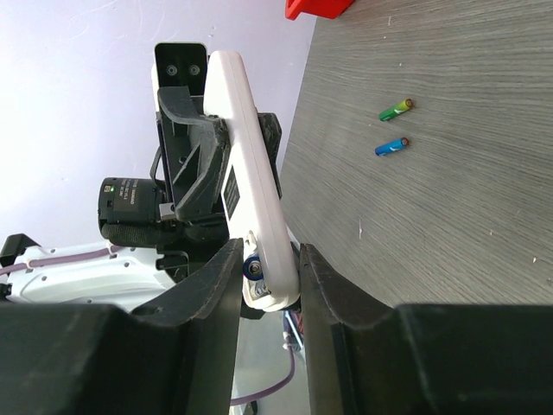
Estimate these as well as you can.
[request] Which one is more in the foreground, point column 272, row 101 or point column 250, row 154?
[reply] Point column 250, row 154
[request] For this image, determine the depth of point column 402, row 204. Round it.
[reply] 34 cm
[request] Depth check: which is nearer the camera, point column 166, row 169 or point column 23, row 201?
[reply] Point column 166, row 169
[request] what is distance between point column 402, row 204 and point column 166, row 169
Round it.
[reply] 23 cm
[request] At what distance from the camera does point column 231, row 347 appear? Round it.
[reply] 10 cm
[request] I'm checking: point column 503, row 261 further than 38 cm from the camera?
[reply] No
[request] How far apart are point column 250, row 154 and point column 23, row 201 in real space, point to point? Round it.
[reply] 68 cm
